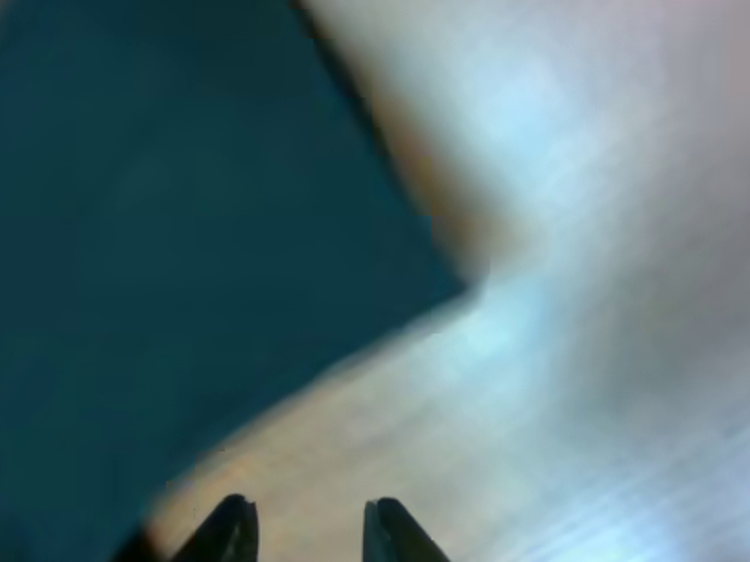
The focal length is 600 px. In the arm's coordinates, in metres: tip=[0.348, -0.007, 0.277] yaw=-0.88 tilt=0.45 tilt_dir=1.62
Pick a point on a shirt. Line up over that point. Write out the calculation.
Shirt: pixel (131, 257)
Where the gripper would land: (484, 294)
Offset right in the image ≈ -0.263 m
Offset up in the image ≈ 0.013 m
Image right, in the arm's axes = (cos(yaw), sin(yaw)) = (cos(-0.88), sin(-0.88)) = (0.637, -0.771)
Image up, in the arm's axes = (-sin(yaw), cos(yaw)) = (0.771, 0.637)
Move = offset right · image right + offset up · image up = -0.263 · (0.637, -0.771) + 0.013 · (0.771, 0.637) = (-0.158, 0.211) m
New position = tip + move = (0.348, -0.007) + (-0.158, 0.211) = (0.190, 0.204) m
Distance to move = √((-0.158)² + 0.211²) = 0.264 m
Lined up to begin with (within 0.02 m)? 0.264 ≥ 0.02, so no
